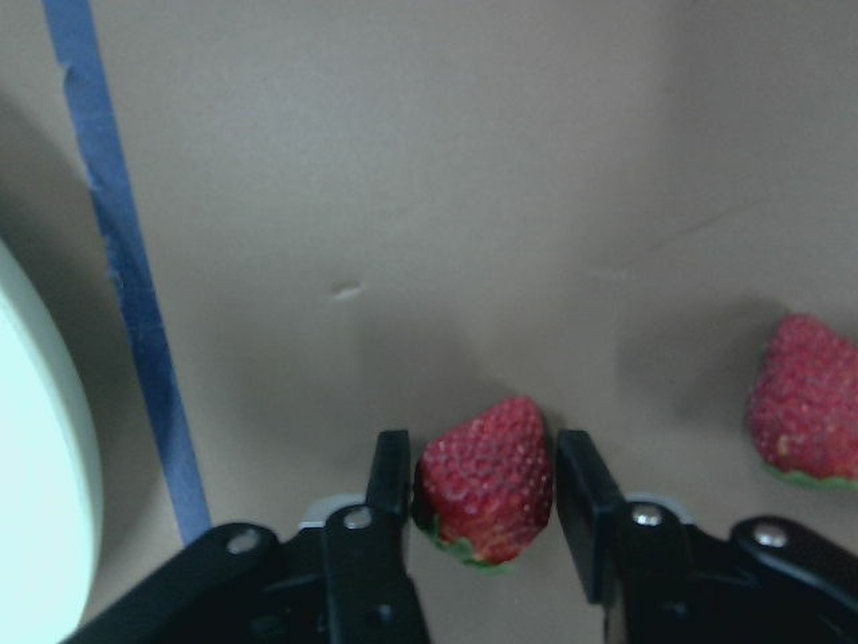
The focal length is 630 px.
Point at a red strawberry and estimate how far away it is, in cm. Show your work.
Pixel: (484, 475)
Edge pixels: (422, 526), (549, 457)
Size in pixels = √((549 − 422)² + (526 − 457)²) = 145 px
Physical size ≈ 3.2 cm
Distance from the camera = focal length × physical size ÷ size in pixels = 630 × 3.2 ÷ 145 = 13.9 cm
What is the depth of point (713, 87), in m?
0.123
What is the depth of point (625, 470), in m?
0.156
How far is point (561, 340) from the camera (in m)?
0.144
